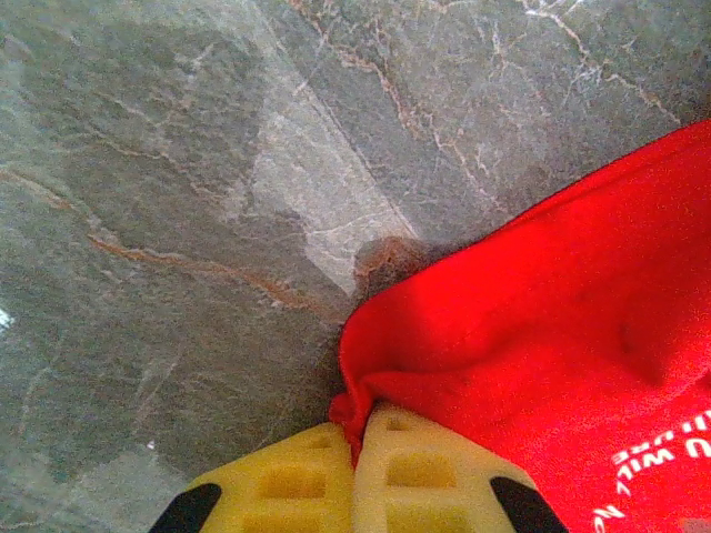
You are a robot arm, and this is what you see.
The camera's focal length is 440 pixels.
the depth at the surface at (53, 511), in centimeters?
~7.7 centimeters
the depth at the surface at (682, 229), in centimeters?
~9.7 centimeters
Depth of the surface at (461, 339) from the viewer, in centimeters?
~9.0 centimeters
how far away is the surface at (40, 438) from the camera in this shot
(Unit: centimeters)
~7.3 centimeters
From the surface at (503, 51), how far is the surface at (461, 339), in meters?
~0.057 meters
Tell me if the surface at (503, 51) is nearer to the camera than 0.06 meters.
nope
